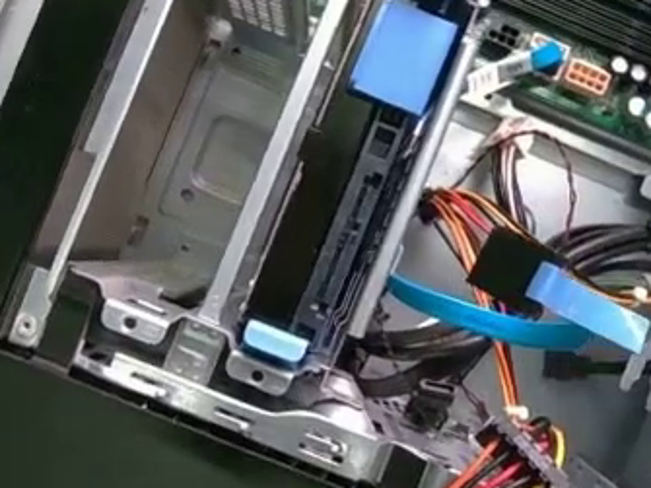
The silver drive cage @ (x=181, y=109) vs the surface at (x=282, y=356), which is nearer the lens? Answer in JSON.
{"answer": "surface at (x=282, y=356)"}
Under 10 centimeters from the camera, the surface at (x=210, y=304)? Answer in JSON.
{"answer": false}
Is the surface at (x=570, y=210) farther from the camera than the disk @ (x=358, y=226), or is it the other way around? Answer in JSON.
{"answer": "surface at (x=570, y=210)"}
Can you tell how far the surface at (x=61, y=463) is from the camera in centimeters? A rough figure will do. Answer in JSON.
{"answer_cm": 19}
From the camera, how far is the surface at (x=236, y=201) in centimeters? A rough figure will do. Answer in JSON.
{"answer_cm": 36}
Tell me the distance from the viewpoint to the surface at (x=94, y=397). (in centimeters) A rough figure will do. Answer in JSON.
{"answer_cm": 19}
